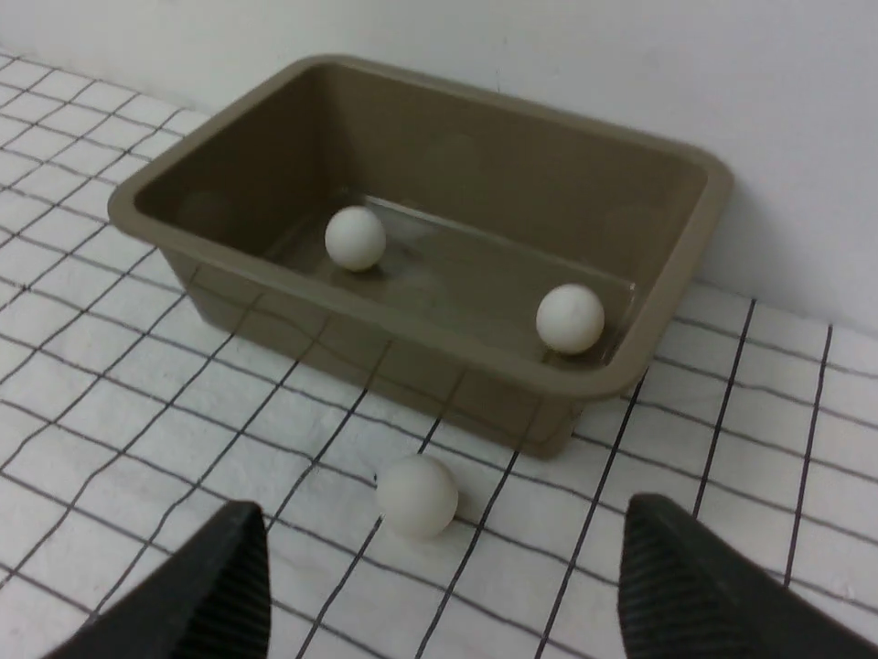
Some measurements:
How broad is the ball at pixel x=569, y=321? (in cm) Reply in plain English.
Close to 4.0 cm.
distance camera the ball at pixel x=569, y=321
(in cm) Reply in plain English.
Around 47.9 cm.
